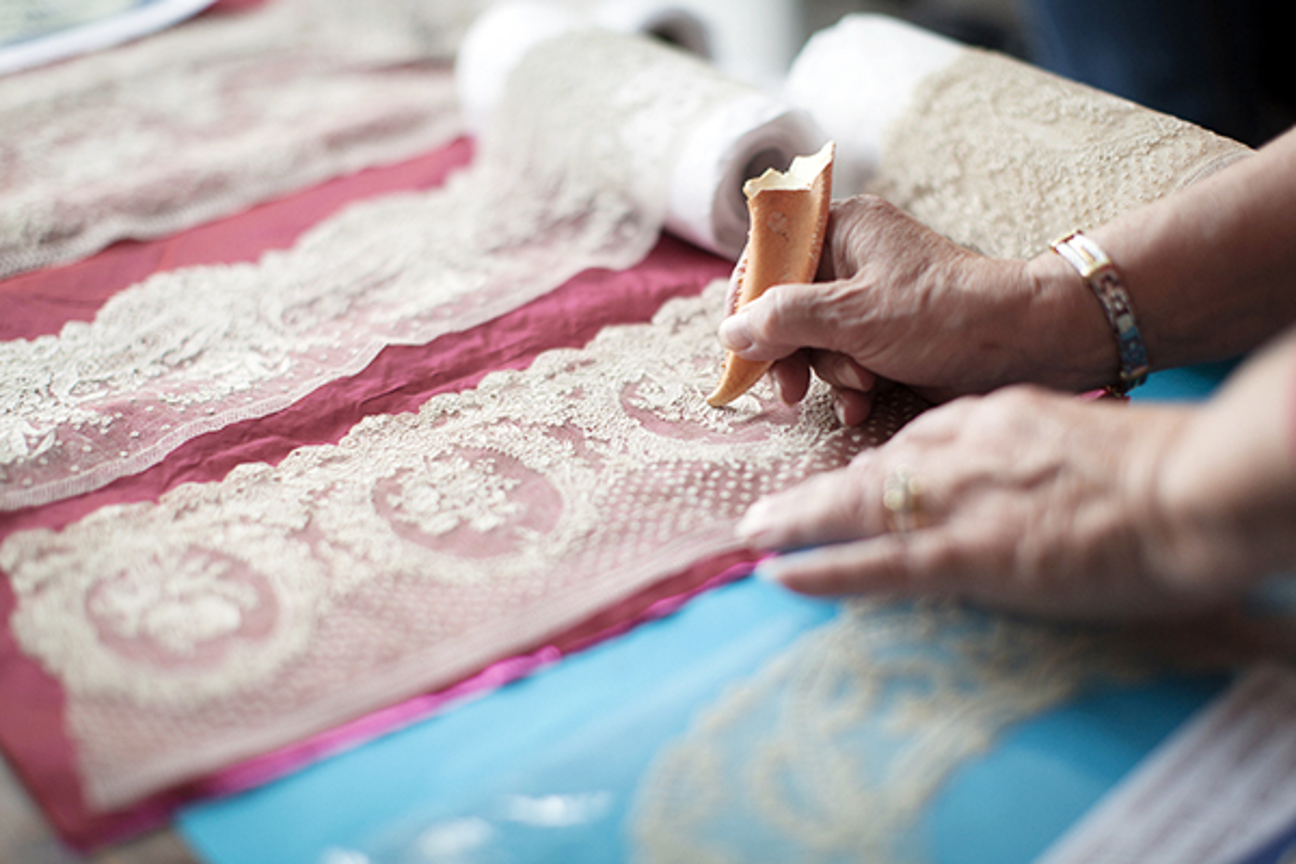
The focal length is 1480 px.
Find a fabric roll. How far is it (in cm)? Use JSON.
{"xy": [990, 137], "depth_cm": 64.8}
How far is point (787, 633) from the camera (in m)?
0.496
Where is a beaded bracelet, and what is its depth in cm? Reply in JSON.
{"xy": [1111, 305], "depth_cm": 55.1}
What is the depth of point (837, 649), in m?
0.485
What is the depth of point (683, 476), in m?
0.551
